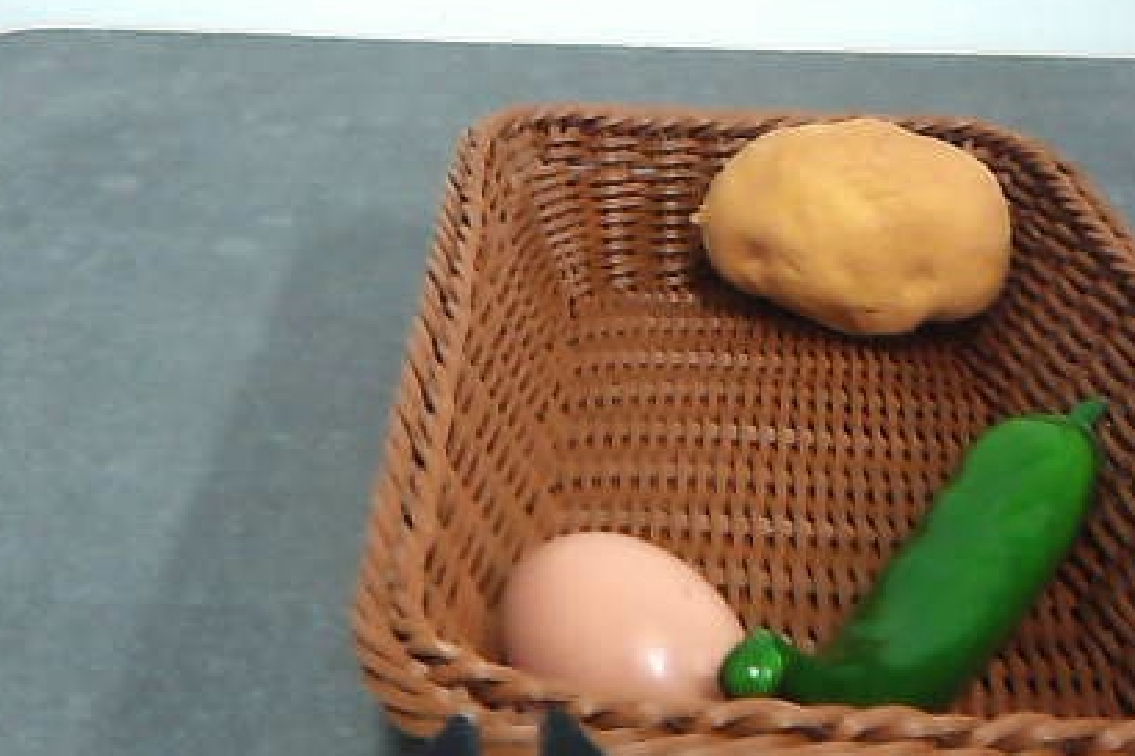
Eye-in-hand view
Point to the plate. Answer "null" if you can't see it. null
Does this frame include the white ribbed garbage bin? No.
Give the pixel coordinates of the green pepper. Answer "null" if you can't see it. [961, 563]
